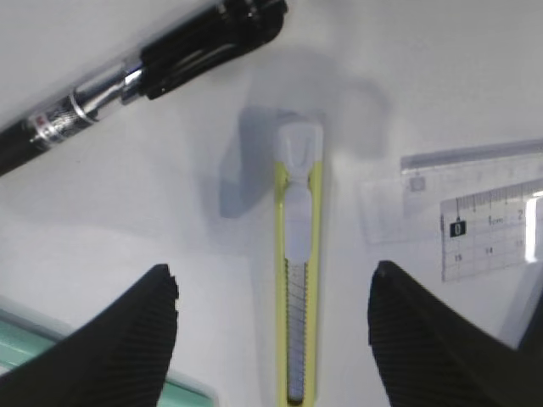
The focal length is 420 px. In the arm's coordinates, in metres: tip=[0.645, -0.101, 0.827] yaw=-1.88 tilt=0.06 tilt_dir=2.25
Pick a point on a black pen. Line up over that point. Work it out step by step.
Black pen: at (231, 29)
Spot straight below the gripper: (269, 234)
Error right in the picture ≈ -0.011 m
Error up in the picture ≈ 0.065 m
Picture right, in the arm's axes = (cos(yaw), sin(yaw)) = (cos(-1.88), sin(-1.88)) = (-0.304, -0.953)
Picture up, in the arm's axes = (-sin(yaw), cos(yaw)) = (0.953, -0.304)
Move = error right × picture right + error up × picture up = -0.011 × (-0.304, -0.953) + 0.065 × (0.953, -0.304) = (0.065, -0.009) m
Target = tip + move = (0.645, -0.101) + (0.065, -0.009) = (0.710, -0.110) m
Distance to move = √(0.065² + (-0.009)²) = 0.066 m
Lined up already (within 0.02 m)? 0.066 ≥ 0.02, so no
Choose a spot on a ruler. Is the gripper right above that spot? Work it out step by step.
Ruler: at (487, 235)
Spot straight below the gripper: (269, 234)
Error right in the picture ≈ 0.067 m
Error up in the picture ≈ 0.008 m
Picture right, in the arm's axes = (cos(yaw), sin(yaw)) = (cos(-1.88), sin(-1.88)) = (-0.304, -0.953)
Picture up, in the arm's axes = (-sin(yaw), cos(yaw)) = (0.953, -0.304)
Move = error right × picture right + error up × picture up = 0.067 × (-0.304, -0.953) + 0.008 × (0.953, -0.304) = (-0.013, -0.066) m
Target = tip + move = (0.645, -0.101) + (-0.013, -0.066) = (0.632, -0.167) m
Distance to move = √((-0.013)² + (-0.066)²) = 0.067 m
Lined up (within 0.02 m)? 0.067 ≥ 0.02, so no
